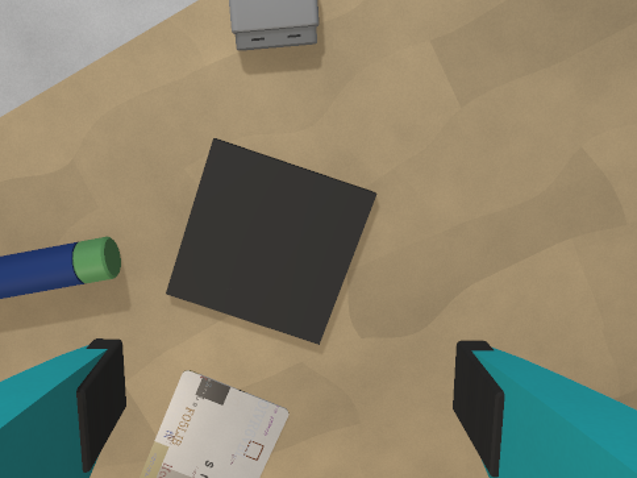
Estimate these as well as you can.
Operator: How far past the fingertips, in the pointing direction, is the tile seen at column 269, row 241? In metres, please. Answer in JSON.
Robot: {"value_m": 0.091}
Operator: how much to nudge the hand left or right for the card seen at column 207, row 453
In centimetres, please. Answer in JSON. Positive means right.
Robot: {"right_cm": -3.9}
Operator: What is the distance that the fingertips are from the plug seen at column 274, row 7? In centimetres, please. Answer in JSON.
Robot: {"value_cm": 13.5}
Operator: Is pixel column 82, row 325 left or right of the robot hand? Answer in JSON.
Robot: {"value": "left"}
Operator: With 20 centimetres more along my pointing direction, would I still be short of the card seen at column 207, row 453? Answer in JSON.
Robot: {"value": false}
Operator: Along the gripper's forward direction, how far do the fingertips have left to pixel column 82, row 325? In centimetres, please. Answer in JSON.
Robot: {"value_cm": 9.9}
